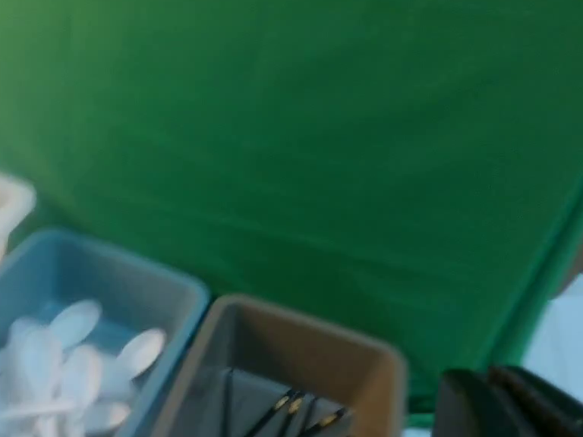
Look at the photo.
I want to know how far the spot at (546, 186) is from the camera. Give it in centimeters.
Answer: 67
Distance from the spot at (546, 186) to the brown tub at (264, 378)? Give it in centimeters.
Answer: 38
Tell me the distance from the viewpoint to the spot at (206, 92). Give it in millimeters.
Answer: 689
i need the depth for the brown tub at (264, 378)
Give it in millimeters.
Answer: 821
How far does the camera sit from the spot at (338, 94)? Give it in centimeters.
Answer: 66
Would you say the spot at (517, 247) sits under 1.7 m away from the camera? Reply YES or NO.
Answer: YES
